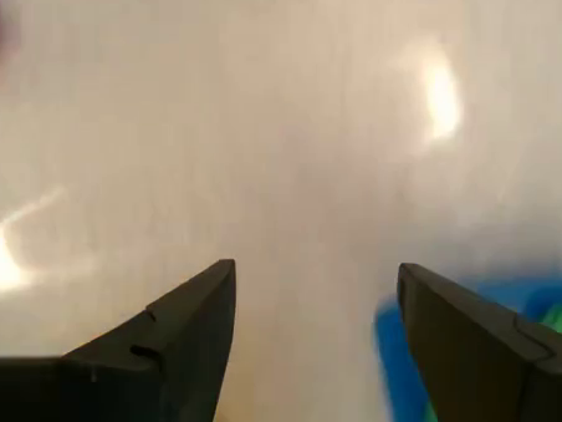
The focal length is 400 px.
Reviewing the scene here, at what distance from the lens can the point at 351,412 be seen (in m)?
0.19

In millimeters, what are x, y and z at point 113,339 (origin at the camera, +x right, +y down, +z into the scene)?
(-27, 20, 64)

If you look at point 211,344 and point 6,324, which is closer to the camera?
point 211,344

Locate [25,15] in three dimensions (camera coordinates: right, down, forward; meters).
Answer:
(-0.140, -0.107, 0.219)

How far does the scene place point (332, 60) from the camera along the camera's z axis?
0.615 ft

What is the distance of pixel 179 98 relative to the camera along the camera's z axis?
0.20 meters

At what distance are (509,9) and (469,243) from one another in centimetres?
10.3

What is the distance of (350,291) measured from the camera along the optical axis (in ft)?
0.62

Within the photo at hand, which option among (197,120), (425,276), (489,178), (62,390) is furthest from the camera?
(197,120)

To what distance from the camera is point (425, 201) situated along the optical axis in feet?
0.60

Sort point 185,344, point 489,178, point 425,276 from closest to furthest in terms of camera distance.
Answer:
point 185,344
point 425,276
point 489,178

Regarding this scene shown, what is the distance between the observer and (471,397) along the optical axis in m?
0.07

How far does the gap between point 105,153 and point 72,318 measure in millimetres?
91

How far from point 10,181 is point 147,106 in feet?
0.30

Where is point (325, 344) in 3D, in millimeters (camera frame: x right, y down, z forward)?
(21, 64, 193)

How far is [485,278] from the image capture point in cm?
17.8

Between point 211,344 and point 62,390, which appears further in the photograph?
point 211,344

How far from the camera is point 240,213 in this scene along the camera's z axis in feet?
0.65

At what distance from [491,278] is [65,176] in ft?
0.72

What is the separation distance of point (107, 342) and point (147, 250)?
0.15 metres

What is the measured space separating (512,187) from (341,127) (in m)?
0.08

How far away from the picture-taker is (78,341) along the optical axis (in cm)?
21.7

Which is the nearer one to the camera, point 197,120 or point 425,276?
point 425,276
